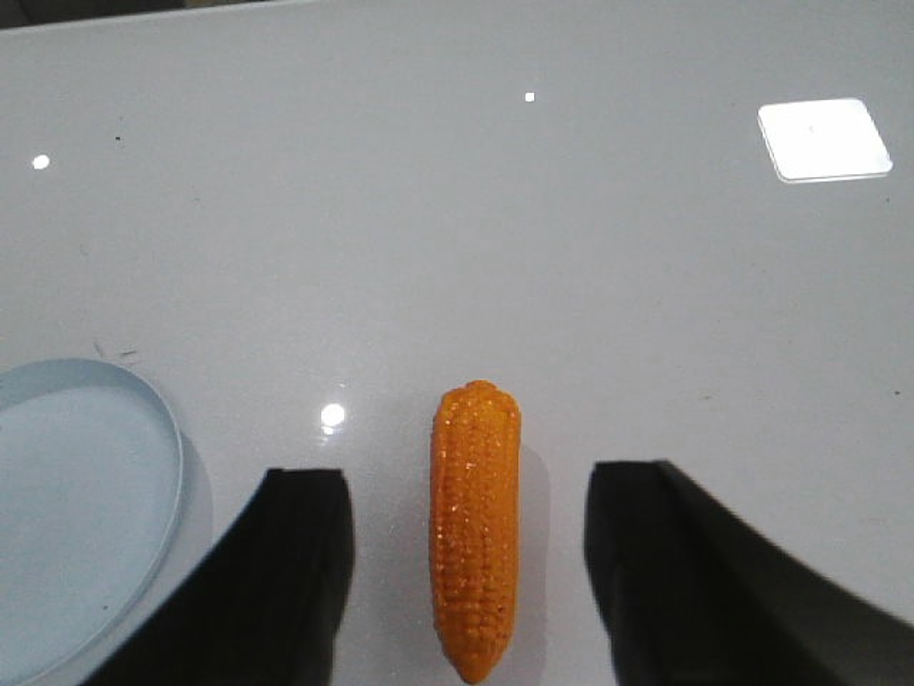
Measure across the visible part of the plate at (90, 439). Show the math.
Real span ~ 16.0 cm
Edge pixels: (92, 360), (92, 640)
Span in the image = 640 - 360 = 280 px
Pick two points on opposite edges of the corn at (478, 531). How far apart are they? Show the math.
Real span ~ 4.0 cm
Edge pixels: (430, 530), (517, 532)
Span in the image = sqrt((517 - 430)**2 + (532 - 530)**2) = 87 px
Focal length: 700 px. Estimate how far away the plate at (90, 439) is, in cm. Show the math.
Distance from the camera = focal length * real span / span in the image = 700 * 16.0 / 280 = 40.0 cm
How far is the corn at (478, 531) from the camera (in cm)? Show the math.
Distance from the camera = focal length * real span / span in the image = 700 * 4.0 / 87 = 32.2 cm
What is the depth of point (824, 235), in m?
0.45
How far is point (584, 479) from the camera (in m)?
0.37
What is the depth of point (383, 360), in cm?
42.5
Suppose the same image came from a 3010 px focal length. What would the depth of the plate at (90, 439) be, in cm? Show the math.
Distance from the camera = focal length * real span / span in the image = 3010 * 16.0 / 280 = 172.0 cm
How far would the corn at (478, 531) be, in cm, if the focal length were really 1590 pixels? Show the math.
Distance from the camera = focal length * real span / span in the image = 1590 * 4.0 / 87 = 73.1 cm
